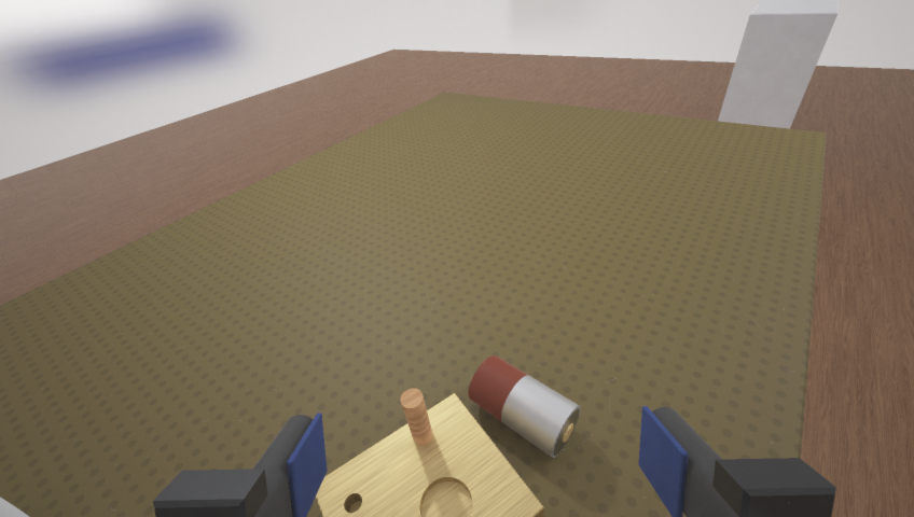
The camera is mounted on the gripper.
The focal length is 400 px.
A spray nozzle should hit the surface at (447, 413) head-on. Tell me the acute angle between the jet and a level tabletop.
~90 deg
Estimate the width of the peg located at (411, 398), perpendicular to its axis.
~11 mm
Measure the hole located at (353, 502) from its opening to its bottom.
~9 mm
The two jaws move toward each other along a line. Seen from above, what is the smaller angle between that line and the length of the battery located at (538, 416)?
~42 deg
